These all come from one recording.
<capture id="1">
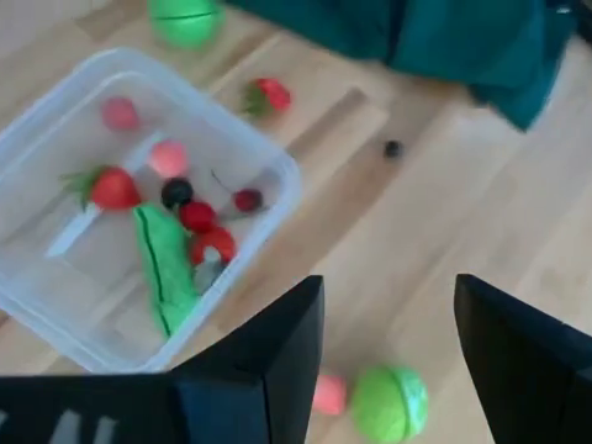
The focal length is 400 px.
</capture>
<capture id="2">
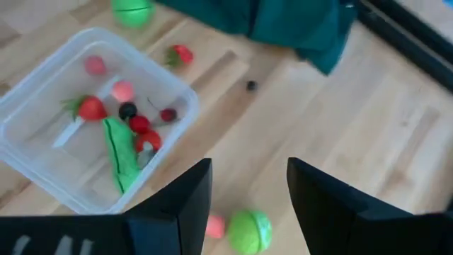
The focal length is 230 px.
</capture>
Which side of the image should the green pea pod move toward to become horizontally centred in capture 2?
right
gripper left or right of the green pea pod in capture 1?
right
